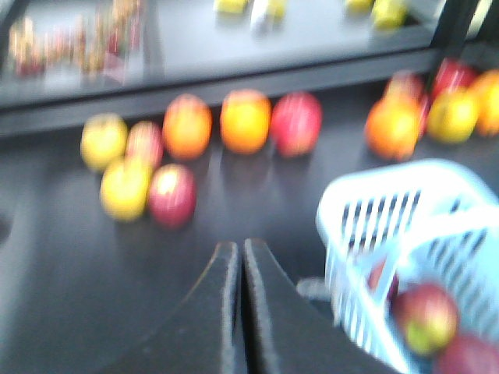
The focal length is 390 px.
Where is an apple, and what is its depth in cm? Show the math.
Pixel: (297, 114)
Endpoints: (270, 124), (321, 124)
Apparent span = 321 - 270 = 51 px
Real span ≈ 9.6 cm
Depth = focal length · real span / apparent span = 390 · 9.6 / 51 = 73.4 cm
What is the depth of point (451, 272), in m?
0.504
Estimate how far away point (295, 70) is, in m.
0.876
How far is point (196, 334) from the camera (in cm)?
6.9
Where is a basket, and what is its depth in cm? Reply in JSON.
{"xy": [433, 198], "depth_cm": 49.4}
